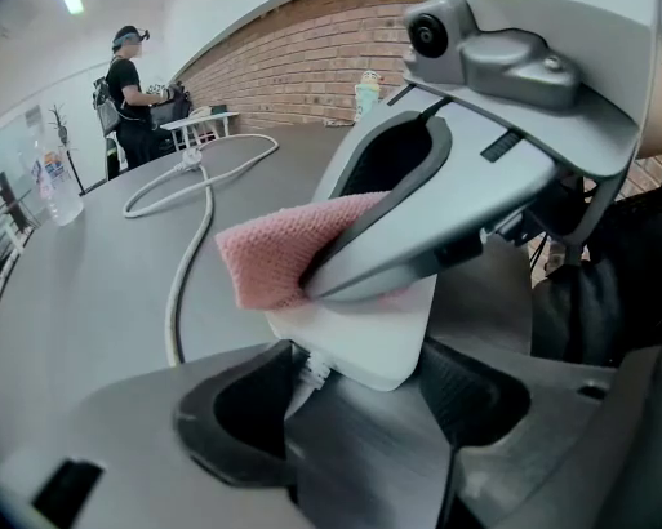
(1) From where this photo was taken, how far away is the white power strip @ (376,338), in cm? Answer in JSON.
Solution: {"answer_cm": 7.8}
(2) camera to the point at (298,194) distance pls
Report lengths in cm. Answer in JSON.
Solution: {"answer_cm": 24.8}
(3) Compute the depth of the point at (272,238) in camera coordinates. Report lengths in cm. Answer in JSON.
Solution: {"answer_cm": 8.1}
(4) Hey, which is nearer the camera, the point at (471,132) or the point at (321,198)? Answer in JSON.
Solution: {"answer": "point at (471,132)"}
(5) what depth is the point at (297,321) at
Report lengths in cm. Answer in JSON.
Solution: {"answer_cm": 9.5}
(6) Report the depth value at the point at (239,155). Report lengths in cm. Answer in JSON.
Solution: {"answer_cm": 37.9}
